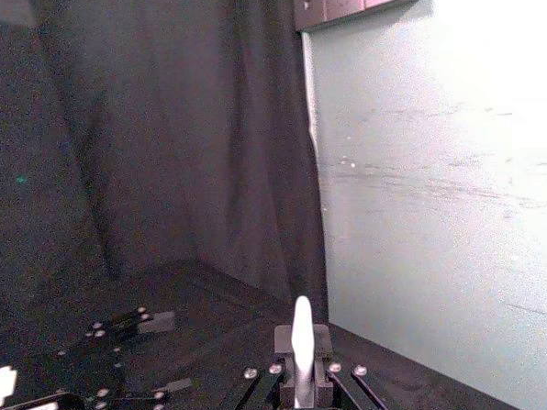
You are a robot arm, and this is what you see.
<question>What's the camera depth reading for pixel [3, 226]? Answer in centimetres. Round it. Don't use digits.</question>
<answer>Sixty-one centimetres</answer>
<question>Checking: how far is pixel [64, 378] from my camera right now? Answer in centimetres. Round it. Don't use digits.</question>
<answer>Twenty-nine centimetres</answer>
<question>Judge whether pixel [183, 56] lies more than 160 centimetres away from the camera. (Y/N)</question>
<answer>N</answer>
